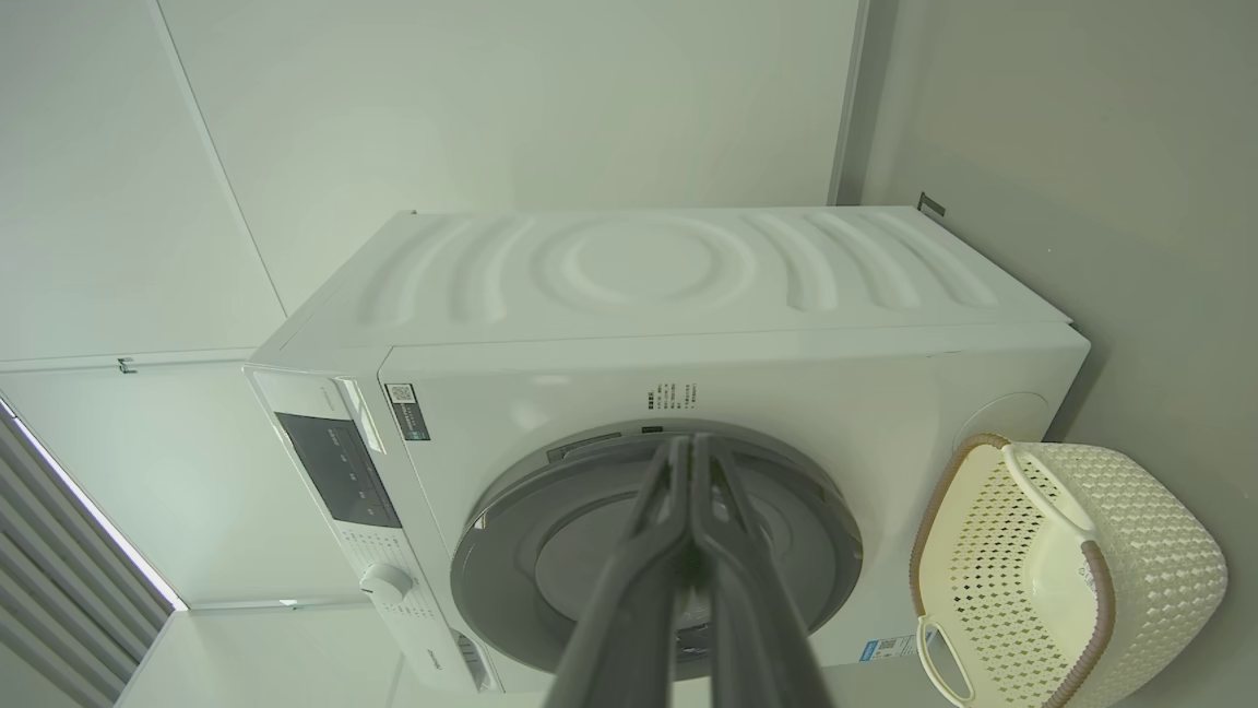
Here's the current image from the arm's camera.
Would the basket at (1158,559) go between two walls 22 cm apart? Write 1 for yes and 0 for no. 0
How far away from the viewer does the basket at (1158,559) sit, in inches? Around 15.7 in.
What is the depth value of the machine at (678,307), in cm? 54.5 cm, roughly.
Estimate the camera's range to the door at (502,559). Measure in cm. 56.9 cm.
